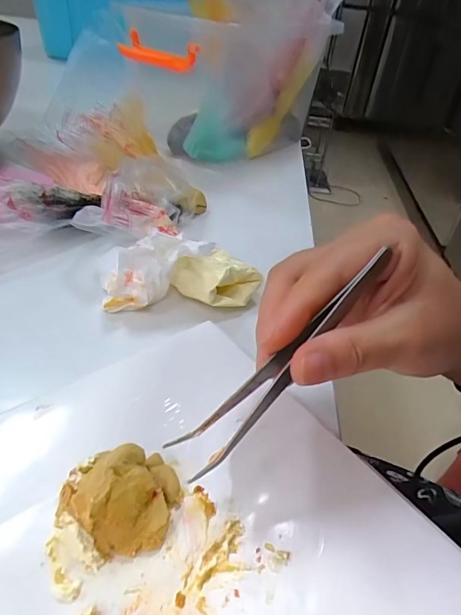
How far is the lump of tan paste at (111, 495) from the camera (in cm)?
16.8
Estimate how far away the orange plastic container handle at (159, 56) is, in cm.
45.2
